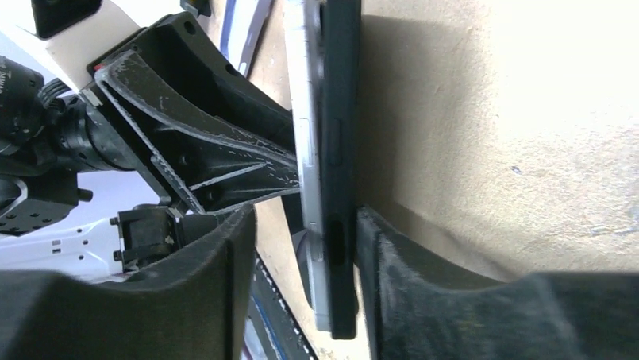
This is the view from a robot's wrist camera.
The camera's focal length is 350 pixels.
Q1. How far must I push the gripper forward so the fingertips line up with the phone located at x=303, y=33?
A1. ~3.8 centimeters

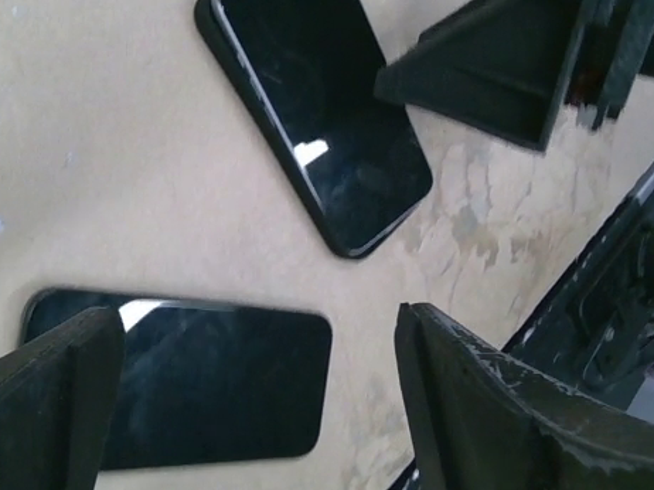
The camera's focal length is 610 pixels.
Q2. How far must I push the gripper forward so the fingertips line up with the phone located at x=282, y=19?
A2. ~17.4 centimeters

